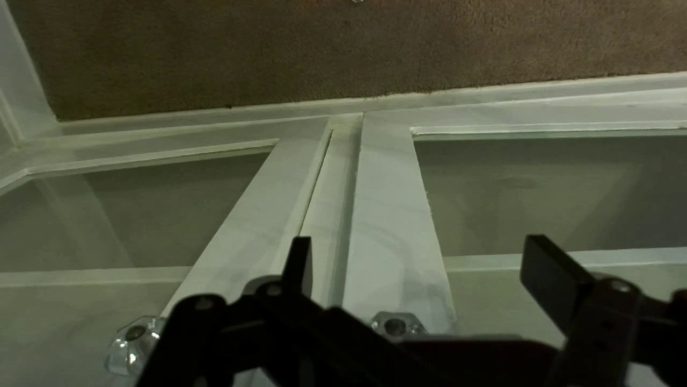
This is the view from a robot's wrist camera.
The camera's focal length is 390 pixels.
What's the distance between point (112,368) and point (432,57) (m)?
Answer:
Approx. 0.573 metres.
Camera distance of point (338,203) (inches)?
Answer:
Approx. 13.8 inches.
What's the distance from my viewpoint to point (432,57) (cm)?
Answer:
Approx. 60.5 centimetres.
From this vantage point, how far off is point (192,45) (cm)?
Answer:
Approx. 62.2 centimetres.
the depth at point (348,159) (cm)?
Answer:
Approx. 43.4 centimetres.
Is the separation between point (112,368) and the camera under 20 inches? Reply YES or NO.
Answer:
YES.
